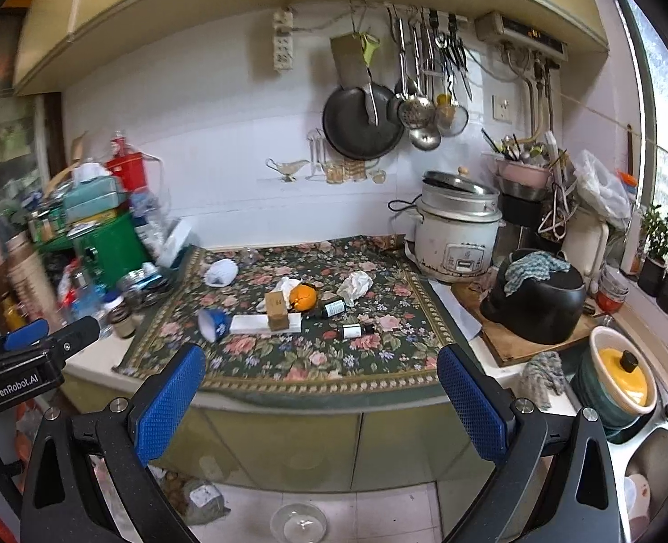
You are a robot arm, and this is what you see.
Tell me how far into the scene the spot at <262, 448> sits, measured from the camera. (Unit: millimetres) Answer: 541 mm
I'd like to know which is nearer the camera: the floral mat at <309, 358> or the spot at <138, 113>. Answer: The floral mat at <309, 358>
Ranking the spot at <329, 212> and the spot at <111, 288> by distance from the camera, which comes out farther? Answer: The spot at <329, 212>
The spot at <249, 223> vs the spot at <330, 440>, which is nearer the lens? Answer: The spot at <330, 440>
What's the camera's distance to the spot at <381, 145> (millimetres)? Answer: 691 mm
Distance of the spot at <262, 448> relative to the floral mat at <309, 358> (millimetres)? Answer: 293 mm
